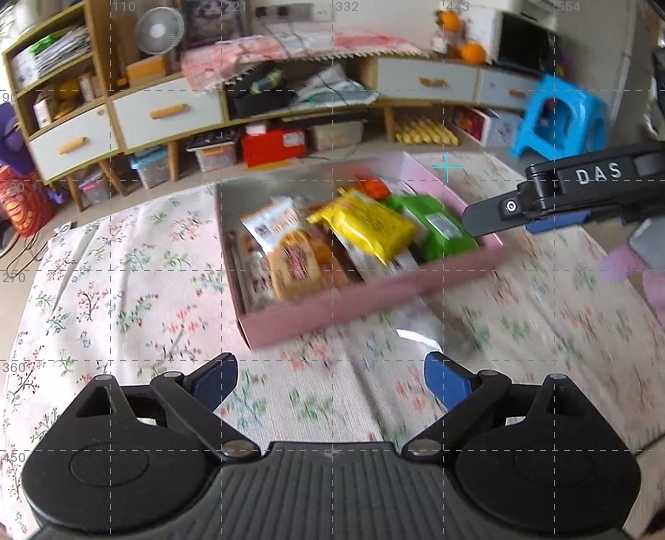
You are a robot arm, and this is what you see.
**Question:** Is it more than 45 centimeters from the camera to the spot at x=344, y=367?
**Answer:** no

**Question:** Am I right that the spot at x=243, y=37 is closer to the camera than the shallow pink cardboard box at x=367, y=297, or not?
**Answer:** no

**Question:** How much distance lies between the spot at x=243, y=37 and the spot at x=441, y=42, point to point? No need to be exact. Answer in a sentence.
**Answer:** Taking depth into account, the spot at x=243, y=37 and the spot at x=441, y=42 are 74 centimeters apart.

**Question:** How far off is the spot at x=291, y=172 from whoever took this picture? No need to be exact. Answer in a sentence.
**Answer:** Relative to the camera, the spot at x=291, y=172 sits at a depth of 36 centimeters.

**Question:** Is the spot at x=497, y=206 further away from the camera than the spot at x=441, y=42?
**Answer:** no

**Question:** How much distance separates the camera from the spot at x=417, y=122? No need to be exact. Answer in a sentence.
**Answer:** The z-distance from the camera to the spot at x=417, y=122 is 129 centimeters.

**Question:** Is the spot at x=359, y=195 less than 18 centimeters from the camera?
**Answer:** no

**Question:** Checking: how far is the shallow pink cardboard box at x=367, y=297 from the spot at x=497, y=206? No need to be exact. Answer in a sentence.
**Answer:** The actual distance between the shallow pink cardboard box at x=367, y=297 and the spot at x=497, y=206 is close to 13 centimeters.

